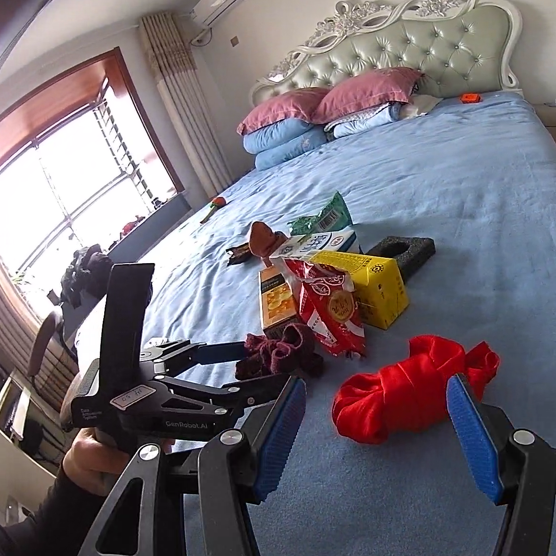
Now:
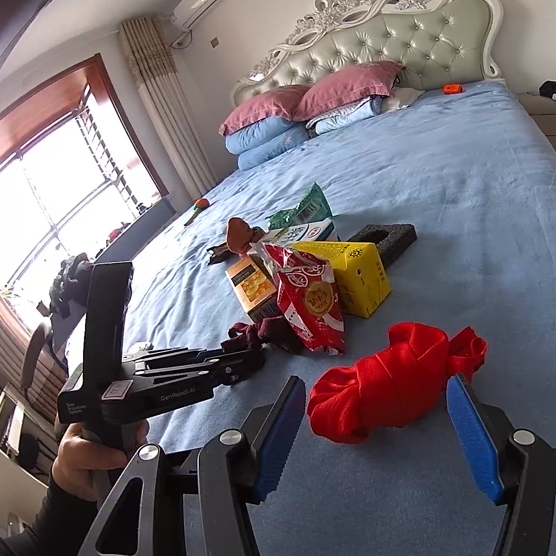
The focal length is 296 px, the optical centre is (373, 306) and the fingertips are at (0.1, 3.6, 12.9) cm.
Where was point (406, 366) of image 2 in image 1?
[426, 375]
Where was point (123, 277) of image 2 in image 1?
[145, 280]
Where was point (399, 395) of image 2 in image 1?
[419, 402]
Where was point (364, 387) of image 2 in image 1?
[387, 393]
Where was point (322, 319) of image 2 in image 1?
[344, 325]
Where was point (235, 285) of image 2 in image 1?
[261, 292]
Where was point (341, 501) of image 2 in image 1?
[359, 496]
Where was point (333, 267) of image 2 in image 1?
[354, 280]
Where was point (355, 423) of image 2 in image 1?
[377, 426]
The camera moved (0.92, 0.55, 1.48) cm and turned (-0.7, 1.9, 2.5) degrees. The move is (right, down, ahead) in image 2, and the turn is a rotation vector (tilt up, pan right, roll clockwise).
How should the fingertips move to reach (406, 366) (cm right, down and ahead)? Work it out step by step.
Match in image 1: (426, 375)
Lens distortion: small
With the camera's turn undone = (426, 375) rotated by (0.7, -1.9, -2.5) degrees = (419, 369)
Shift in x = 419 - 406 = 13 px
Pixels from centre = 419 - 373 = 46 px
Depth = (focal length * move right - pixels from centre * move ahead) / shift = (296 * 0.92 - 46 * 1.48) / 13 = (272.32 - 68.08) / 13 = 204.24 / 13 = 15.7 cm
Right of the camera = (x - centre x) * depth / focal length = (406 - 373) * 15.7 / 296 = 1.8 cm
Down from the camera = (y - centre y) * depth / focal length = (366 - 306) * 15.7 / 296 = 3.2 cm
Offset = (right, down, depth) - fingertips = (1.8, 3.2, 15.7) - (0.1, 3.6, 12.9) = (1.7, -0.4, 2.8) cm
Between the fingers? no
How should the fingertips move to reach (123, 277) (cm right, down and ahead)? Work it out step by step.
Match in image 1: (145, 280)
Lens distortion: too large to triangulate
Estimated depth ≈ 14.7 cm
Right of the camera ≈ -17.1 cm
Down from the camera ≈ -2.0 cm
Offset = (right, down, depth) - fingertips = (-17.1, -2.0, 14.7) - (0.1, 3.6, 12.9) = (-17.2, -5.6, 1.8) cm
Between the fingers? no
